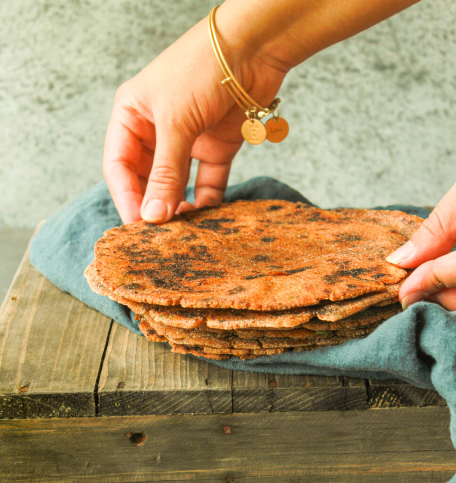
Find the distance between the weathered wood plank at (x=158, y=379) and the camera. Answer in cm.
40.7 cm.

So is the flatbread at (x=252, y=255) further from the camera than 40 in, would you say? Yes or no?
No.

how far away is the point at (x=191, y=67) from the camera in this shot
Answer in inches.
19.8 in.

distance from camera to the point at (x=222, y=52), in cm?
50.1 cm.

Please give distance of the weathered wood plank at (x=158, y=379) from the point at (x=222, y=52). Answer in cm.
21.0 cm.

